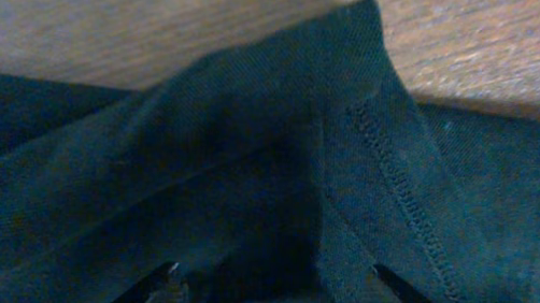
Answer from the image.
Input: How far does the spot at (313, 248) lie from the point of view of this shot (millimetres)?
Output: 134 millimetres.
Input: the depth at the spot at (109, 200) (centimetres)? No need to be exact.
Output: 14 centimetres.
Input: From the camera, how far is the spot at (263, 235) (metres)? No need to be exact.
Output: 0.14 metres.
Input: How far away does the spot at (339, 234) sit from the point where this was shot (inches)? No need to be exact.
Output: 5 inches.
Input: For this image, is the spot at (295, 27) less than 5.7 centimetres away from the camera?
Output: No.
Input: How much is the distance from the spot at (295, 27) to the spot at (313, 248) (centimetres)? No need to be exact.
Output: 8 centimetres.
